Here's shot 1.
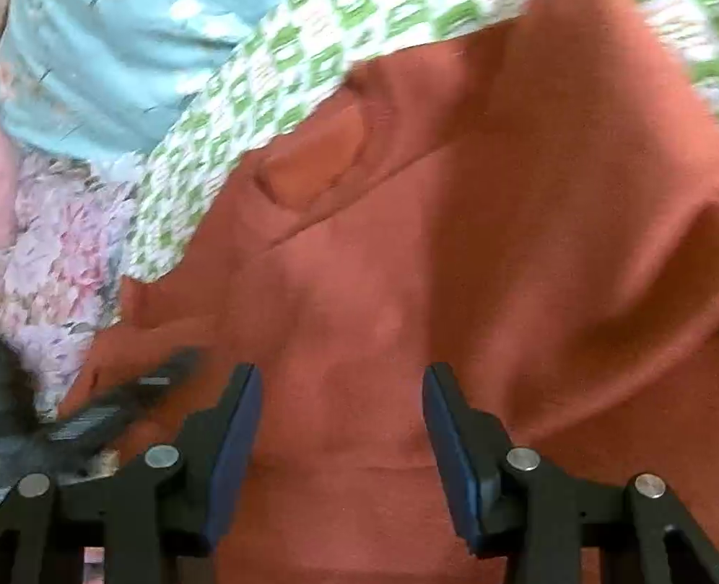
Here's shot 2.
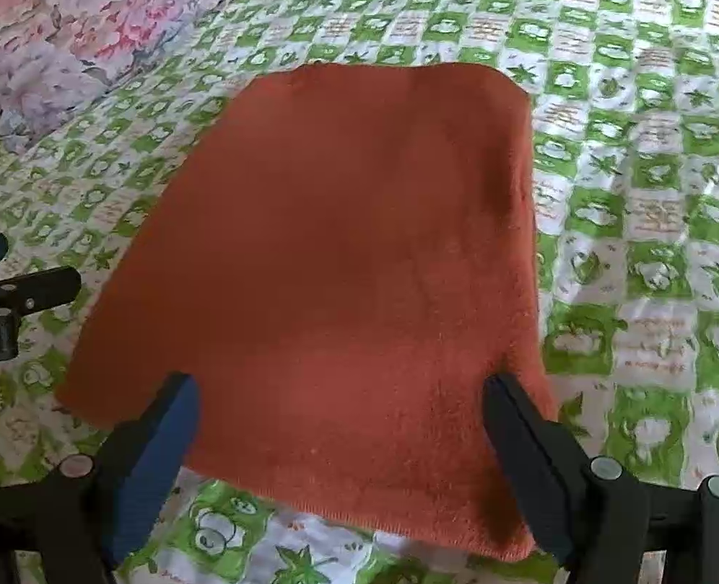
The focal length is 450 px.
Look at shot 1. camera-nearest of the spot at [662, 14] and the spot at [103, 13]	spot at [662, 14]
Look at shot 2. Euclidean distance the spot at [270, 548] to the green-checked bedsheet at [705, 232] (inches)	11.1
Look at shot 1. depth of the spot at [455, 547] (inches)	5.8
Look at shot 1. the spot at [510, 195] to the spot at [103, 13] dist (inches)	18.6
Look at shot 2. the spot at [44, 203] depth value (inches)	14.5
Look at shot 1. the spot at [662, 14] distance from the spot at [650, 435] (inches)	7.4
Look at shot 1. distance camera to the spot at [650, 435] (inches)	4.4
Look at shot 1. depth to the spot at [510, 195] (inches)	7.5
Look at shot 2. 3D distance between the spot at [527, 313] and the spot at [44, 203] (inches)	17.7
